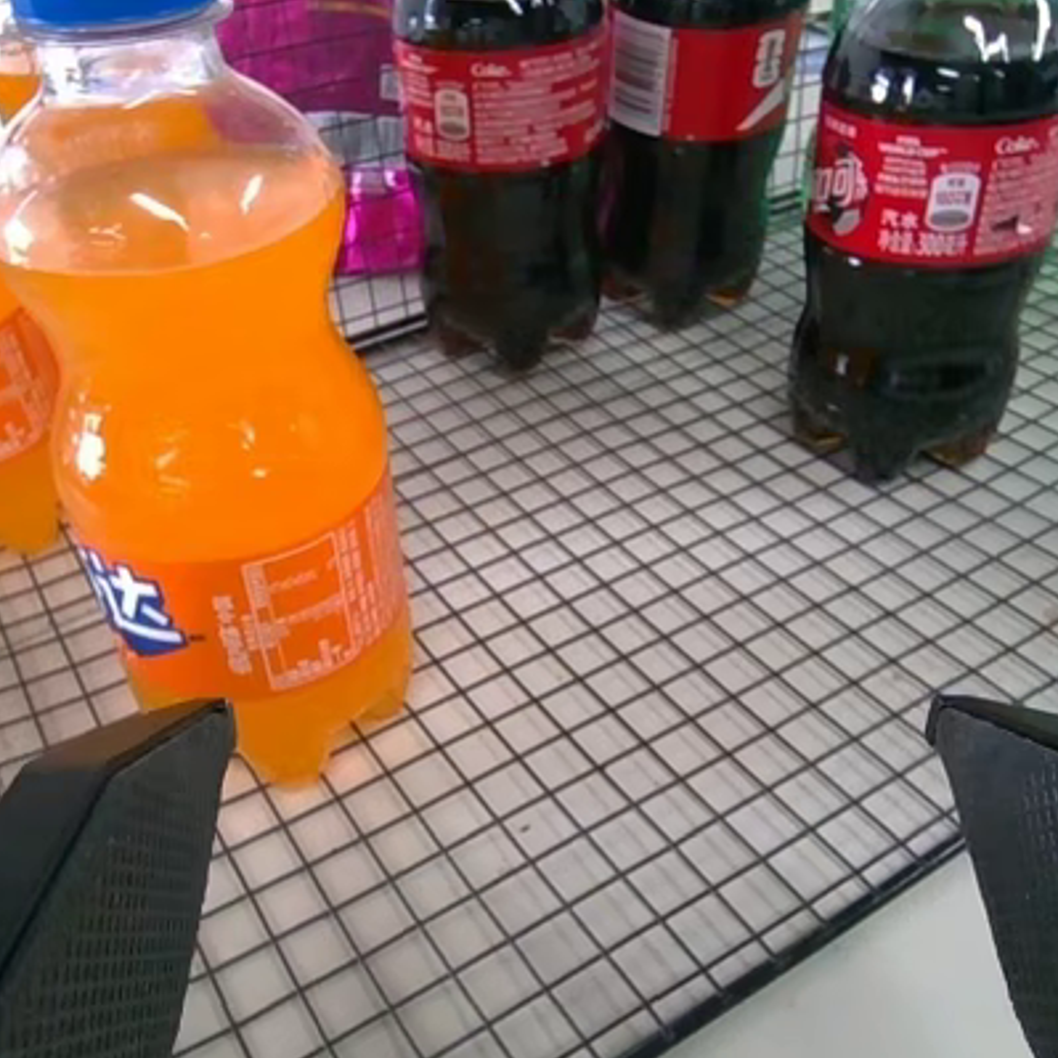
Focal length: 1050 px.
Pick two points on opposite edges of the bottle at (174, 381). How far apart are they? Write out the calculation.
Physical span ≈ 5.0 cm
Edge pixels: (60, 401), (350, 352)
Apparent span = √((350 - 60)² + (401 - 352)²) = 294 px
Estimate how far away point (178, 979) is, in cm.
8.8
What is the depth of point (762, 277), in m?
0.400
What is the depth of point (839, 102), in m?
0.252
